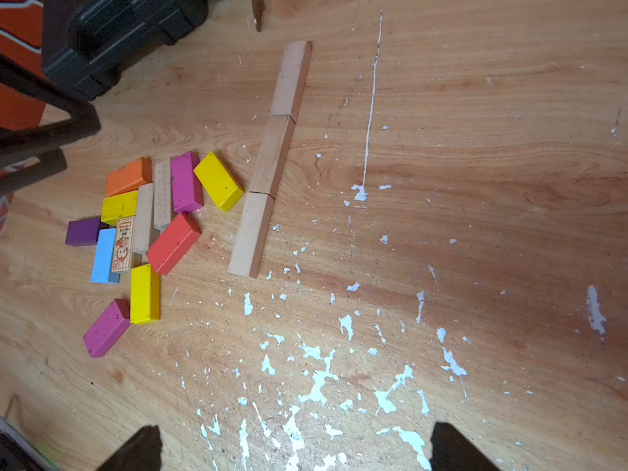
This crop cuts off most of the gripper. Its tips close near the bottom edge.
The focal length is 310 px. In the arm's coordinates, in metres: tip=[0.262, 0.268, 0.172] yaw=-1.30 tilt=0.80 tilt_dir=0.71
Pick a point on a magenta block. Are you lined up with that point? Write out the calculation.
Magenta block: at (106, 327)
Going straight down, the gripper lands at: (381, 388)
Offset right in the image ≈ -0.291 m
Offset up in the image ≈ 0.048 m
Image right, in the arm's axes = (cos(yaw), sin(yaw)) = (cos(-1.30), sin(-1.30)) = (0.267, -0.964)
Image up, in the arm's axes = (-sin(yaw), cos(yaw)) = (0.964, 0.267)
Move = offset right × image right + offset up × image up = -0.291 × (0.267, -0.964) + 0.048 × (0.964, 0.267) = (-0.031, 0.293) m
Target = tip + move = (0.262, 0.268) + (-0.031, 0.293) = (0.231, 0.561) m
Length of the move = √((-0.031)² + 0.293²) = 0.295 m
Lined up (within 0.02 m)? 0.295 ≥ 0.02, so no
